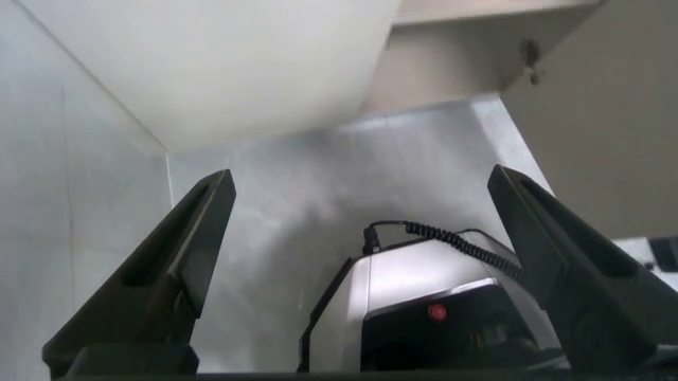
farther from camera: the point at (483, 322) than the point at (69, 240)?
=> Yes
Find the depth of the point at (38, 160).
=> About 36.6 cm
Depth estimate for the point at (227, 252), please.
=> About 76.3 cm
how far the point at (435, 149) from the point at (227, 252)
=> About 58.5 cm
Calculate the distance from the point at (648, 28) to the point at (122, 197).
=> About 84.9 cm
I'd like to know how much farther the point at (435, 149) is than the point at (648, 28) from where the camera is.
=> About 40.7 cm
